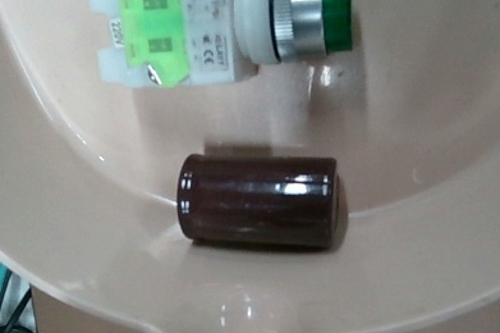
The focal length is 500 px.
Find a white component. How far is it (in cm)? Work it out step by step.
Location: (253, 21)
Endpoints: (236, 18), (270, 15)
Span in the image = √((270 − 236)² + (18 − 15)²) = 34 px
True span ≈ 1.1 cm
Depth = focal length × true span ÷ span in the image = 500 × 1.1 ÷ 34 = 16.2 cm
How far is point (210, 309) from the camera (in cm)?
15.8
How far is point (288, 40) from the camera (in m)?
0.161
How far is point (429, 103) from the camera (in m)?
0.174
